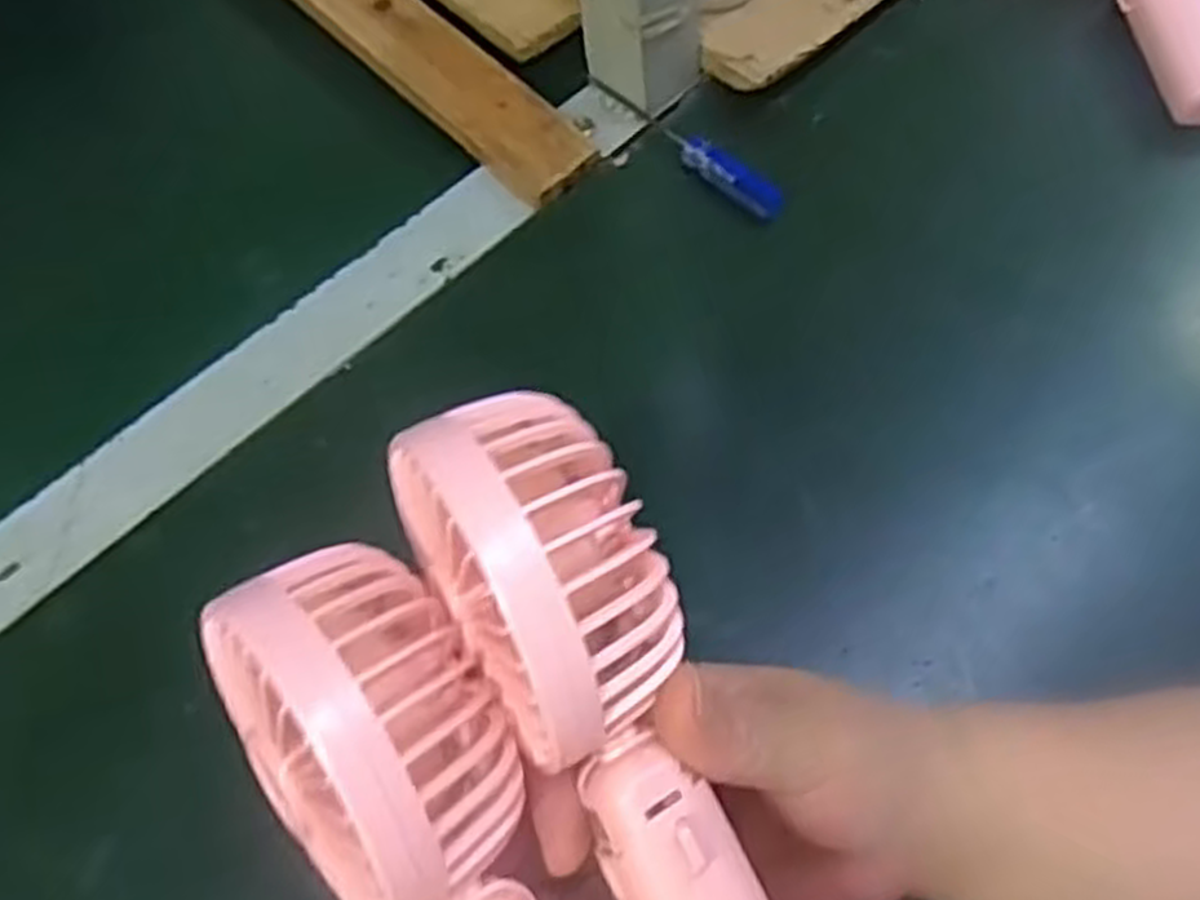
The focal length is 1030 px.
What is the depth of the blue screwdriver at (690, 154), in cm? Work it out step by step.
Edges: (590, 79), (780, 212)
True span across the view ≈ 11.0 cm
Span in the image = √((780 − 590)² + (212 − 79)²) = 232 px
Depth = focal length × true span / span in the image = 1030 × 11.0 / 232 = 48.8 cm
